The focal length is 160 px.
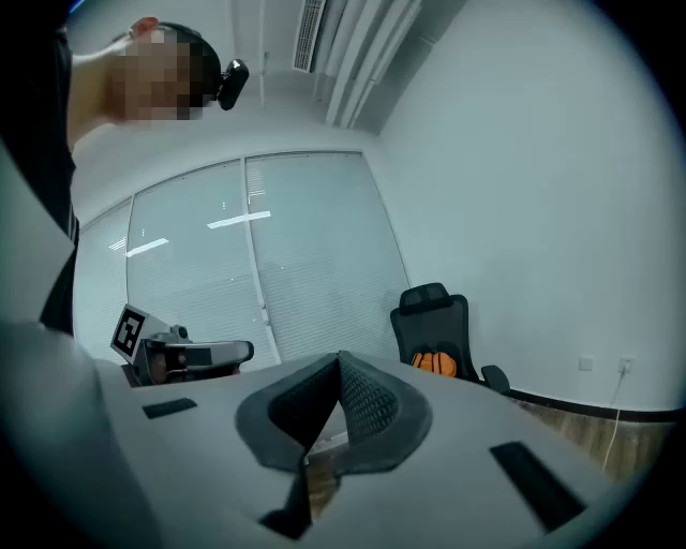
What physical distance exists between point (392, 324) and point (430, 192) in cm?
107.8

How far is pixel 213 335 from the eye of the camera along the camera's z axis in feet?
2.708

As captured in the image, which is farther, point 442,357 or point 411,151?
point 411,151

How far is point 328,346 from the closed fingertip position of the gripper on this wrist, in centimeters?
101.4

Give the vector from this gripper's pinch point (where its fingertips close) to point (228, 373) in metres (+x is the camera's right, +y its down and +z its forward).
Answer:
(-0.144, 0.083, 0.062)

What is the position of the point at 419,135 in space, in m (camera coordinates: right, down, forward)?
(0.645, -1.131, 1.039)

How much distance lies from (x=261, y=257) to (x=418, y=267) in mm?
1218

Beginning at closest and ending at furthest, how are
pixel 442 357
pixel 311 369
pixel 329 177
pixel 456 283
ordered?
pixel 311 369 → pixel 442 357 → pixel 456 283 → pixel 329 177

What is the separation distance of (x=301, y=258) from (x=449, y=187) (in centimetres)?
117.5

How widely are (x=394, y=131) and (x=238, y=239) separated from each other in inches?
67.45

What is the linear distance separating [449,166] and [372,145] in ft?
3.002

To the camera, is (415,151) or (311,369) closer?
(311,369)

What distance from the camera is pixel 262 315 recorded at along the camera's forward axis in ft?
3.062

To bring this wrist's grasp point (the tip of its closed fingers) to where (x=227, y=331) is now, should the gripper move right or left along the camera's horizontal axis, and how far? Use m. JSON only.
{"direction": "left", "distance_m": 0.708}

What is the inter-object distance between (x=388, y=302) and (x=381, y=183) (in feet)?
3.476

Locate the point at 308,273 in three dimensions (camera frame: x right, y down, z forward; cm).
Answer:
(-22.6, 1.7, 106.5)

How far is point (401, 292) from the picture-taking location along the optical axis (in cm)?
123.4

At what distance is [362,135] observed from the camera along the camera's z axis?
1.442 m

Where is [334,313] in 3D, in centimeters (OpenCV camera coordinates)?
(-4.8, 28.3, 106.5)

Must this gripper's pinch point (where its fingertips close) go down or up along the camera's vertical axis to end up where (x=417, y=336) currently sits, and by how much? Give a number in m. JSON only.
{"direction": "down", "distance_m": 0.373}

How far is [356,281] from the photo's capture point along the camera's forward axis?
3.760 ft

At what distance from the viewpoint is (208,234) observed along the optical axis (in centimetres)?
91.5

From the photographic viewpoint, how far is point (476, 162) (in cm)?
72.2

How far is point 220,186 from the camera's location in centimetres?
98.4

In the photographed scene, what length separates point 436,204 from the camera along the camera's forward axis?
3.660 ft

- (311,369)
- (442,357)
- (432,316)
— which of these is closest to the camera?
(311,369)

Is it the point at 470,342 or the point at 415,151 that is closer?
the point at 470,342
